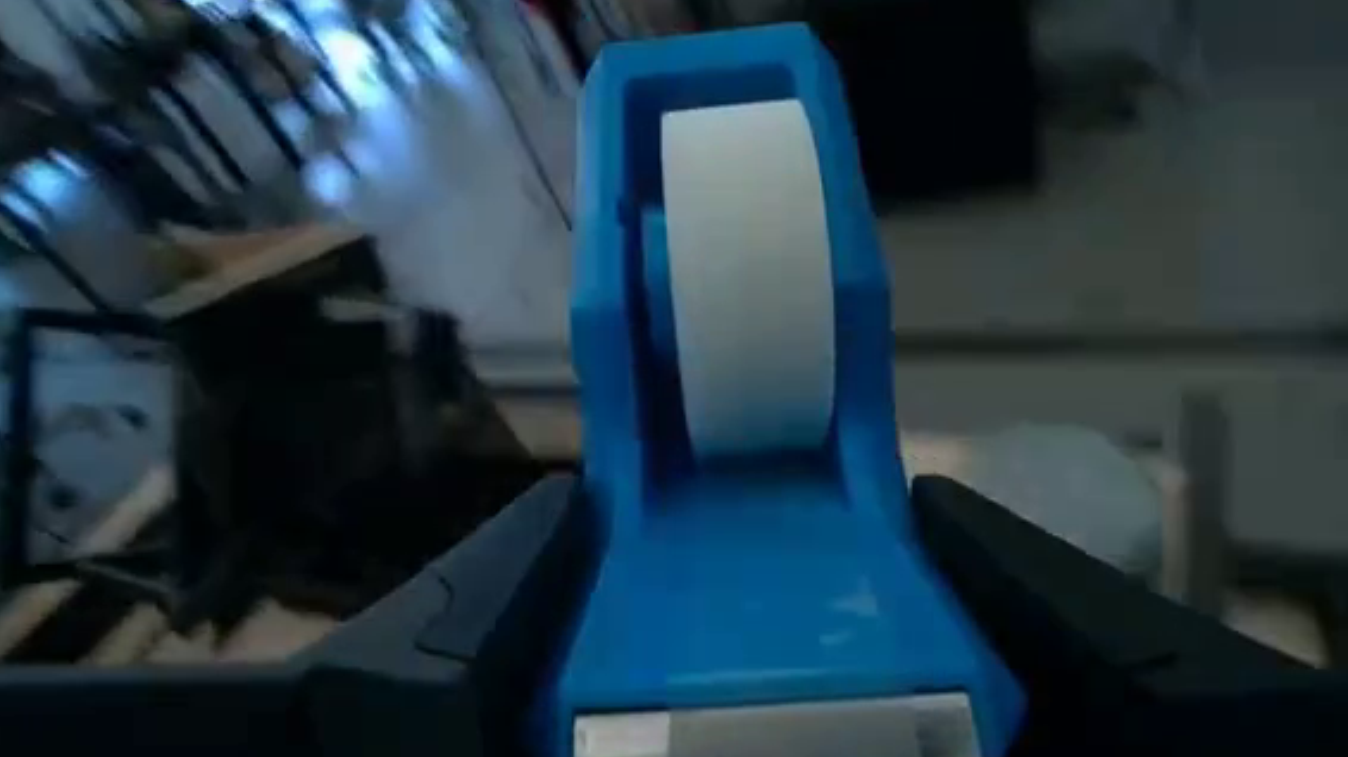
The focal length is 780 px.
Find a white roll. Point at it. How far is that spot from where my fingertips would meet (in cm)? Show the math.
Where the fingertips would meet: at (742, 508), depth ≈ 10.9 cm
White roll: at (744, 279), depth ≈ 9.3 cm
Forward = object depth − fingertip depth = 9.3 − 10.9 = -1.6 cm
Right of the fingertips ≈ -0.1 cm
Down from the fingertips ≈ -3.0 cm
Distance = √(forward² + right² + down²) = √((-1.6)² + (-0.1)² + (-3.0)²) = 3.4 cm
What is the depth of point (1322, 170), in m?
1.563
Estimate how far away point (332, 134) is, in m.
3.655
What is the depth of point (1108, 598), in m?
0.069
